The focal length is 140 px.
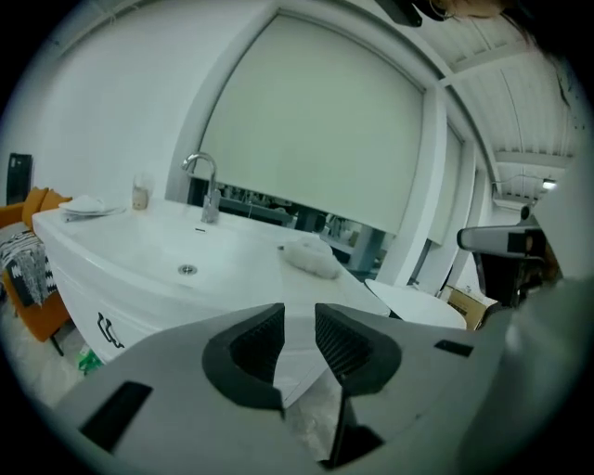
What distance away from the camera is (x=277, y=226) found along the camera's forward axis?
633 mm

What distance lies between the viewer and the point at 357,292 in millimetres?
311

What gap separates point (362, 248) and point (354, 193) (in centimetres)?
69.0

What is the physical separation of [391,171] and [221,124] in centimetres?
108.6

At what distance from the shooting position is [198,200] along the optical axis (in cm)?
75.9

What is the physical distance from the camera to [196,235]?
426mm

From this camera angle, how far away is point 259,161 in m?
0.661

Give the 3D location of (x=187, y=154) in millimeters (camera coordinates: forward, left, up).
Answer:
(518, 533, 398)

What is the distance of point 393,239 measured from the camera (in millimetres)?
1017

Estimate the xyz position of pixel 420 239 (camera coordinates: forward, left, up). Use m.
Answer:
(0.881, -0.950, -0.027)

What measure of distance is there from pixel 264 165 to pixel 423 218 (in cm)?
113.9

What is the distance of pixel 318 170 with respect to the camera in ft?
2.407

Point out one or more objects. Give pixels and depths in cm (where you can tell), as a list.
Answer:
- tap [211,206]: 45.1 cm
- washbasin [176,254]

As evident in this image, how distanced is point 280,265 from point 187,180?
2.264ft

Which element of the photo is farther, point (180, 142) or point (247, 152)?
point (247, 152)

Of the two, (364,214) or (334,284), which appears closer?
(334,284)

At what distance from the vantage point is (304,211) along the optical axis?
3.033 feet

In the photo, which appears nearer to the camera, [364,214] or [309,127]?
[309,127]
